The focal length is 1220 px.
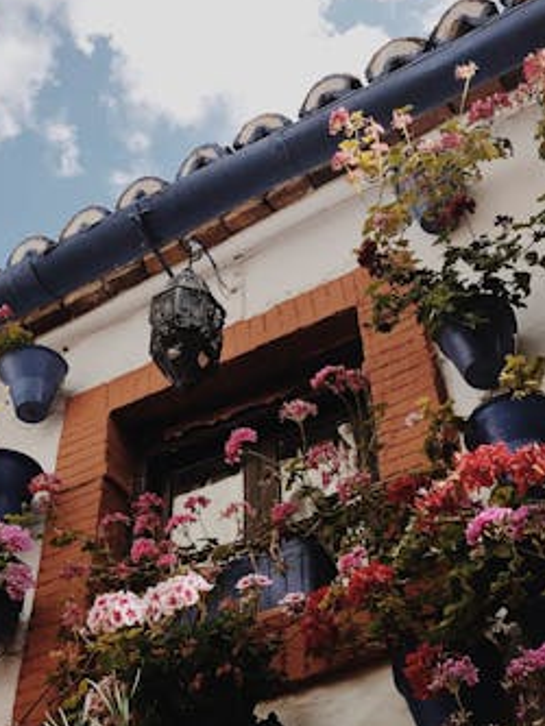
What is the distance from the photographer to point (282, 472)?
4427mm

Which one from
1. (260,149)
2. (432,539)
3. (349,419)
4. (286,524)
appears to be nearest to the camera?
(432,539)

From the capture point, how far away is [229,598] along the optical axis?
3.89m

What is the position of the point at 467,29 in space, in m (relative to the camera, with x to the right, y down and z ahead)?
(0.85, -1.44, 5.49)

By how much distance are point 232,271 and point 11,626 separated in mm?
1974

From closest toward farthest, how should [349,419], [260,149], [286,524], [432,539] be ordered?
[432,539] → [286,524] → [349,419] → [260,149]

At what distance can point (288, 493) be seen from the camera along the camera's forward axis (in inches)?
176

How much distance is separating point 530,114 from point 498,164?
0.30 m

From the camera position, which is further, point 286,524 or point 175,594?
point 286,524

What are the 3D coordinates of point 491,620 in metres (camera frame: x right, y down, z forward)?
(0.57, 0.67, 3.13)

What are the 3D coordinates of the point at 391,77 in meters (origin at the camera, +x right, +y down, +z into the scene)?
(0.51, -1.22, 5.41)

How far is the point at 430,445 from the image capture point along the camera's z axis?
12.2ft

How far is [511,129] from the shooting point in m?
5.21

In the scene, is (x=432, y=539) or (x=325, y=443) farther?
(x=325, y=443)

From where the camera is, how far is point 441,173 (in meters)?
4.82

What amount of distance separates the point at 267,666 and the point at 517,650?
0.71 metres

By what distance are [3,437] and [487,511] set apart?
117 inches

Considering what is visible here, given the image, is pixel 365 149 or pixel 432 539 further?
pixel 365 149

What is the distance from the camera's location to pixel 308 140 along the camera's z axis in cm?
545

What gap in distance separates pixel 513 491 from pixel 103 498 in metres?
2.07

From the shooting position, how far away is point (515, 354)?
414 cm

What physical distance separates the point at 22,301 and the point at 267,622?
2.80 metres

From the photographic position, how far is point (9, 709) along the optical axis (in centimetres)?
413
